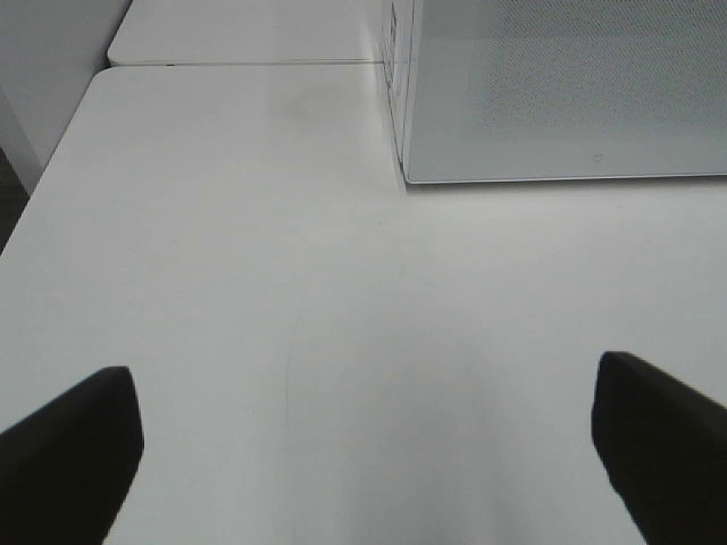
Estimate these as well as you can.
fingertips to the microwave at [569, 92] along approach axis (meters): 0.382
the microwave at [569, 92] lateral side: right
